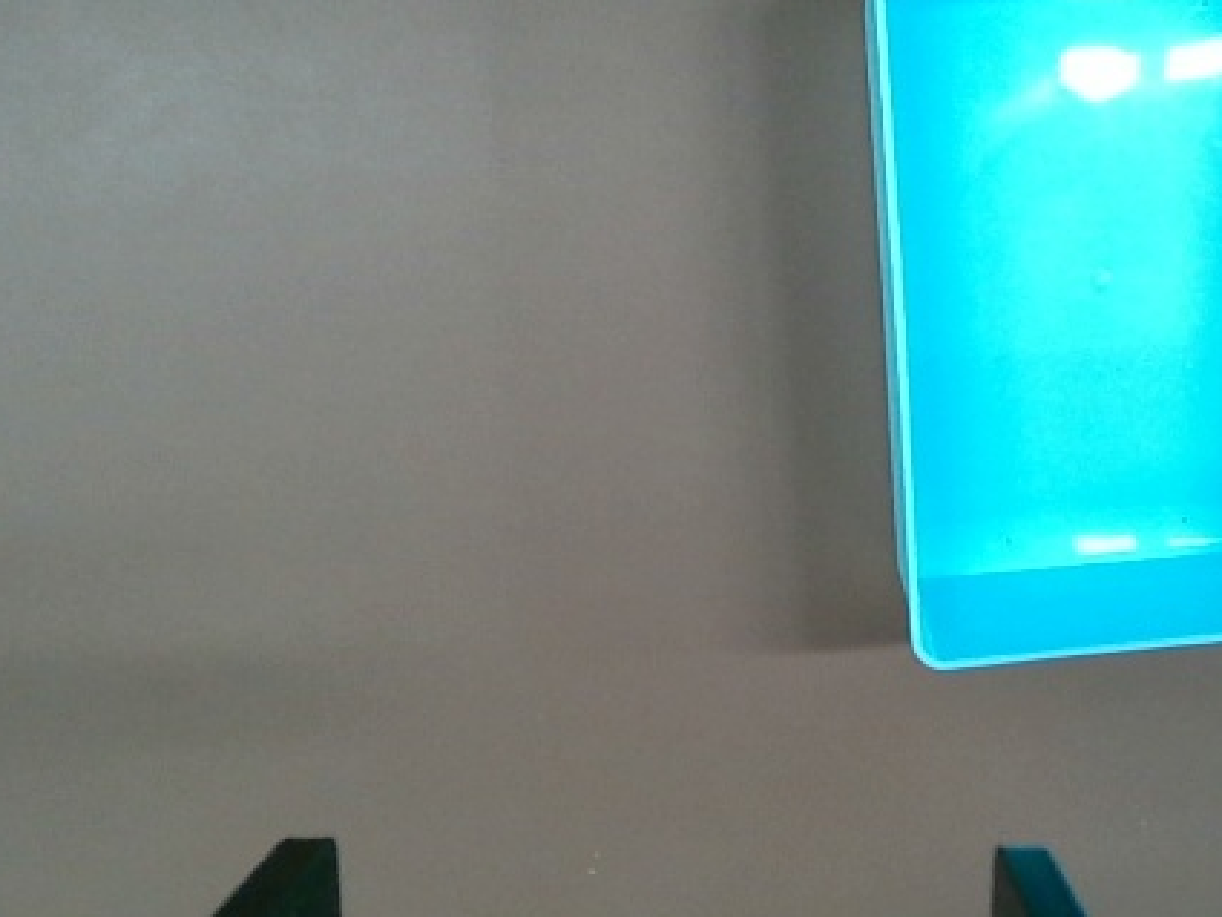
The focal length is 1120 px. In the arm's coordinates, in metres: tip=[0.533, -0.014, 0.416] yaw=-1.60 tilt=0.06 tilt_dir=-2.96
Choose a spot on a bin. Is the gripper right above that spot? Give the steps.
Bin: at (1180, 616)
Going straight down, the gripper lands at: (713, 440)
Offset right in the image ≈ 0.223 m
Offset up in the image ≈ -0.080 m
Image right, in the arm's axes = (cos(yaw), sin(yaw)) = (cos(-1.60), sin(-1.60)) = (-0.029, -1.000)
Image up, in the arm's axes = (-sin(yaw), cos(yaw)) = (1.000, -0.029)
Move = offset right · image right + offset up · image up = 0.223 · (-0.029, -1.000) + (-0.080) · (1.000, -0.029) = (-0.086, -0.221) m
Target = tip + move = (0.533, -0.014) + (-0.086, -0.221) = (0.447, -0.235) m
Distance to move = √((-0.086)² + (-0.221)²) = 0.237 m
Lined up (within 0.02 m)? 0.237 ≥ 0.02, so no
